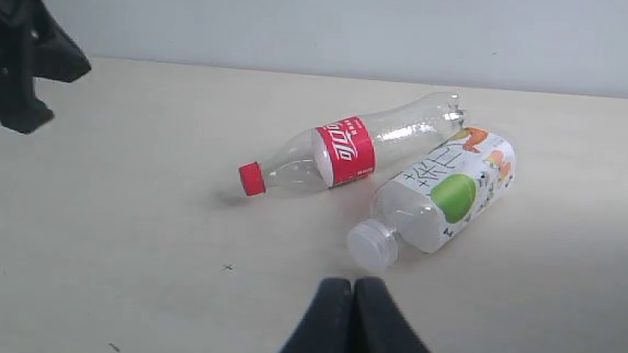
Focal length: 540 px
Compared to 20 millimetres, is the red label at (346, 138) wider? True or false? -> True
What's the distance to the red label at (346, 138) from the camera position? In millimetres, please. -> 543 millimetres
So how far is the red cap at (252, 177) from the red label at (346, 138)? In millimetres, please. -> 101 millimetres
